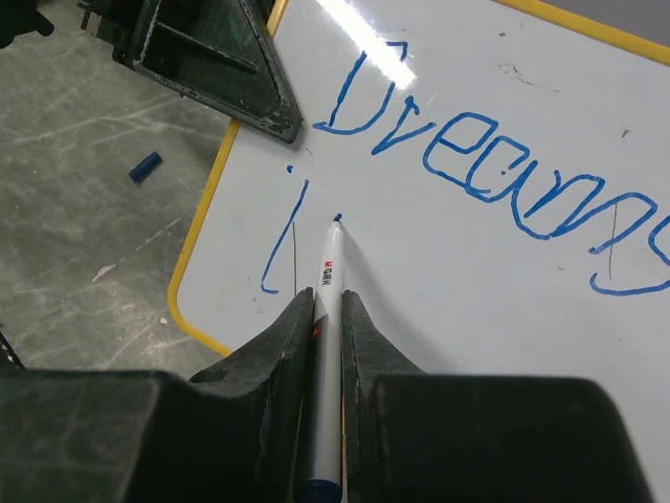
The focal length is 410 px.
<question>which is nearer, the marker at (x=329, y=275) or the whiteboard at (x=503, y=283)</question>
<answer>It looks like the marker is nearer.</answer>
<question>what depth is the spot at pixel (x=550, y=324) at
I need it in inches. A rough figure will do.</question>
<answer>It's 7 inches away.</answer>
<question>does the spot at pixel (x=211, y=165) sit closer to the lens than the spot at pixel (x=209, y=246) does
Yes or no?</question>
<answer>no</answer>
